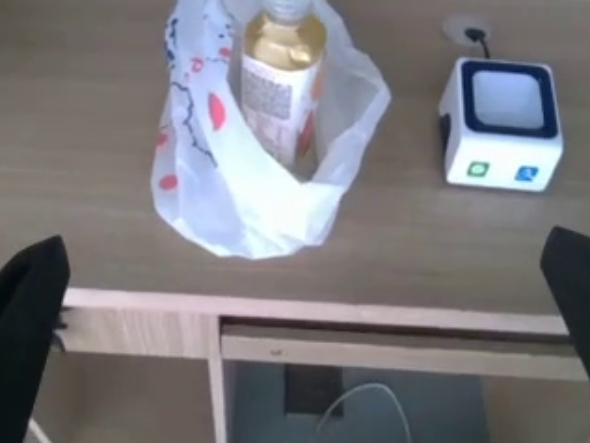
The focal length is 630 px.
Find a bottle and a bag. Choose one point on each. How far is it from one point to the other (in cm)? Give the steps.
Bottle: pixel (285, 38), depth ≈ 48.6 cm
Bag: pixel (235, 203), depth ≈ 50.9 cm
Difference across the image ≈ 13.3 cm
Depth difference = 50.9 − 48.6 = 2.3 cm
Total distance = √(difference across the image² + depth difference²) = √(13.3² + 2.3²) = 13.5 cm
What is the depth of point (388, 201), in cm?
58.5
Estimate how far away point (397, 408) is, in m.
1.228
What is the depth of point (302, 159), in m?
0.589
